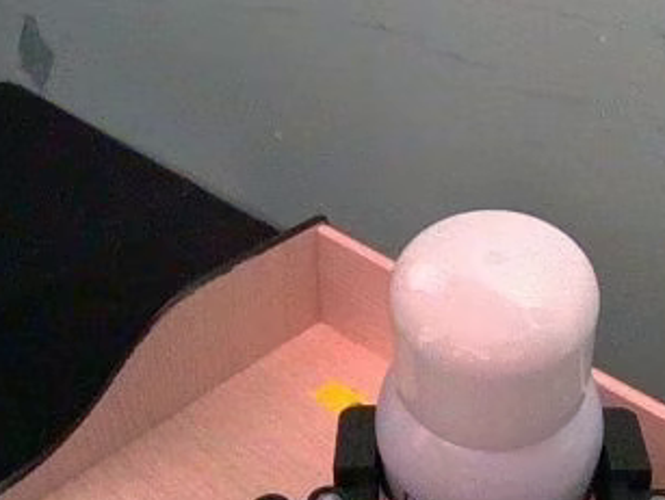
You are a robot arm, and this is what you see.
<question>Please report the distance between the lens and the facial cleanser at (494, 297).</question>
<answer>About 12.7 cm from the camera.</answer>
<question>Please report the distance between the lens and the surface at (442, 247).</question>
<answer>About 13.7 cm from the camera.</answer>
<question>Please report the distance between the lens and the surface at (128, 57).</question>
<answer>About 69.4 cm from the camera.</answer>
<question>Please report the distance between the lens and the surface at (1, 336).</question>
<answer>About 55.0 cm from the camera.</answer>
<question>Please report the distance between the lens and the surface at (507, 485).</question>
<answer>About 13.8 cm from the camera.</answer>
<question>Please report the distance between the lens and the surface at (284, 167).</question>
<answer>About 60.6 cm from the camera.</answer>
